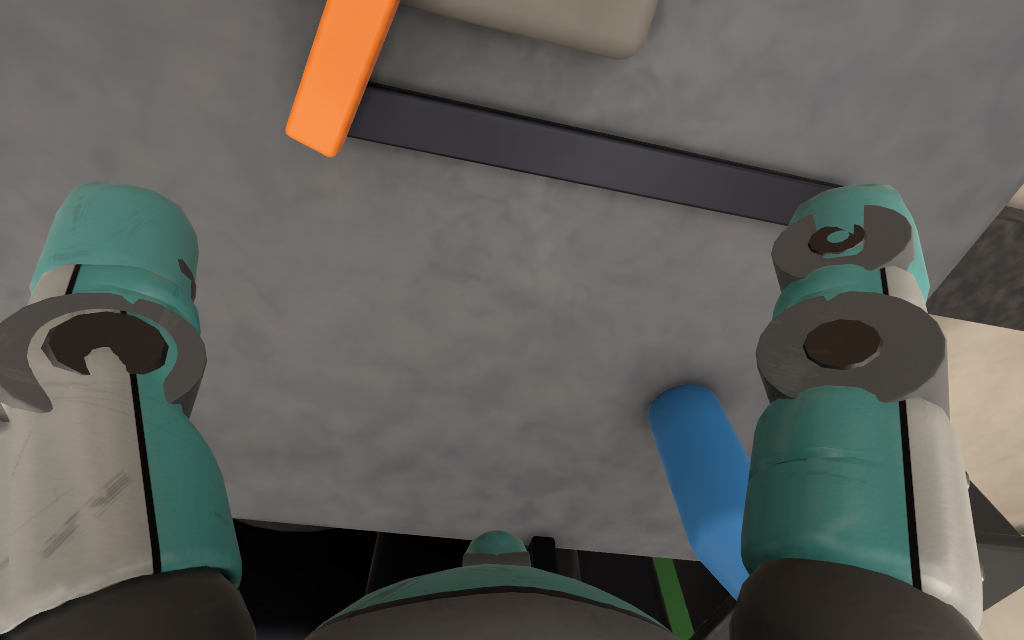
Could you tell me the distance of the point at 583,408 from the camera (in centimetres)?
48.8

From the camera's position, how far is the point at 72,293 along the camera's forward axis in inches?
2.77

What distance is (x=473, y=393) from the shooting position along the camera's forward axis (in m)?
0.472

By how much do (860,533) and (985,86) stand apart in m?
0.424

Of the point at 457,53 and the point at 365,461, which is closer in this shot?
the point at 457,53

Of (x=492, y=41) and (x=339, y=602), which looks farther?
(x=339, y=602)

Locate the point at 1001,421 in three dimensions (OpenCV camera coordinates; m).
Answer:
(2.049, 0.425, 2.072)

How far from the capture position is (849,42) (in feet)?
1.011

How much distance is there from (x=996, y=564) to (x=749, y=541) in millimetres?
1483

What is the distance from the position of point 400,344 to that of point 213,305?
15.4 cm

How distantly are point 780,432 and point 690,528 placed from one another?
360 millimetres

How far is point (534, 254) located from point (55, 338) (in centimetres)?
33.9

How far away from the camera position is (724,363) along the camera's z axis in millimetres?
459

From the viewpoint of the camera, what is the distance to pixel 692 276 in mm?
404

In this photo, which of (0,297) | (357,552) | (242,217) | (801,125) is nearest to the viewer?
(801,125)

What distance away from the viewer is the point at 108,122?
1.060ft

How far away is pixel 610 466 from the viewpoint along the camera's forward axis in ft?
1.776

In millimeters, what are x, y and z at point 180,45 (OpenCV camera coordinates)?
(-200, -166, 299)

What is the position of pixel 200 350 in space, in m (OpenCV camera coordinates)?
(-0.046, 0.005, 0.073)

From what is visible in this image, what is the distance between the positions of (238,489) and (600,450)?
39.9 centimetres

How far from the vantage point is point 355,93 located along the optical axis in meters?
0.272

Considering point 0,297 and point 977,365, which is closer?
point 0,297

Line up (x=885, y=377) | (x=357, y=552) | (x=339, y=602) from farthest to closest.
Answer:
(x=357, y=552)
(x=339, y=602)
(x=885, y=377)
